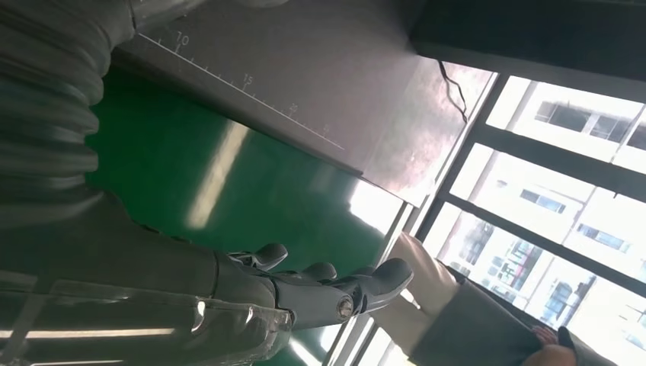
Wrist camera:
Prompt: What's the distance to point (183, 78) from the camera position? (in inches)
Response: 7.2 in

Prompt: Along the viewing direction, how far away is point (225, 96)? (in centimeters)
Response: 20.8 cm

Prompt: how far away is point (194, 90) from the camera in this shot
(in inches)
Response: 7.6 in

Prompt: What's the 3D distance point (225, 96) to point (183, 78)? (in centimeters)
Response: 3.0 cm

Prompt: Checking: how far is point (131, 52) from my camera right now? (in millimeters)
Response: 159 mm

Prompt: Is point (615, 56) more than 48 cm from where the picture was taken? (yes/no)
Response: No

